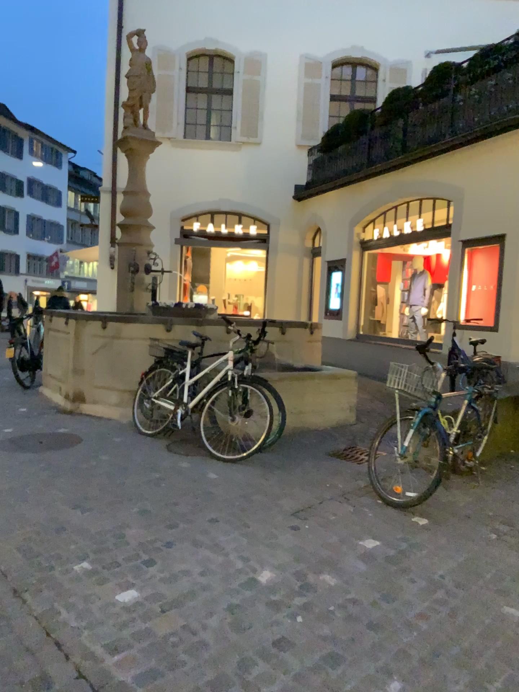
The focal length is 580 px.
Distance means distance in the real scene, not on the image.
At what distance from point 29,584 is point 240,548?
3.48 feet

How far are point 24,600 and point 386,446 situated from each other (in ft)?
8.00

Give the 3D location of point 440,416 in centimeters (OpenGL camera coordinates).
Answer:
(119, -51, -376)

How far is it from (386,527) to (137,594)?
1542 mm

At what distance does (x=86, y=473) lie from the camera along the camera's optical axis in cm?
425

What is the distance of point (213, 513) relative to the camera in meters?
3.59

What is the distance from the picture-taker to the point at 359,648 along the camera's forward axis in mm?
2270

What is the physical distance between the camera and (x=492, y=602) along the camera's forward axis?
8.57 ft

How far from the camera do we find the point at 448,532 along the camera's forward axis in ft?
11.1

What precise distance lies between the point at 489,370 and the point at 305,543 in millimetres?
1910

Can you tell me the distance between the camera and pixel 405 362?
407 centimetres

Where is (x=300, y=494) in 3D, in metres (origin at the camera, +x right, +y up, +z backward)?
(0.29, -1.07, -3.95)

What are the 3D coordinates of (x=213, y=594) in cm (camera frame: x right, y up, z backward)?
(-21, -117, -264)

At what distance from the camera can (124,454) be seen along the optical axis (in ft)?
15.5

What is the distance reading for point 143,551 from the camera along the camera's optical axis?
10.0 feet

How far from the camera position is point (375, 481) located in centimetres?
396

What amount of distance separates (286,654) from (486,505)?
2099 millimetres
